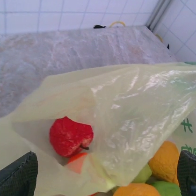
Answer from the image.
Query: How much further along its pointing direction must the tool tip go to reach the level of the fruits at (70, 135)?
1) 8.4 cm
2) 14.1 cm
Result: 2
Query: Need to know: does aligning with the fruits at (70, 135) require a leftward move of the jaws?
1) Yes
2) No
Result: 1
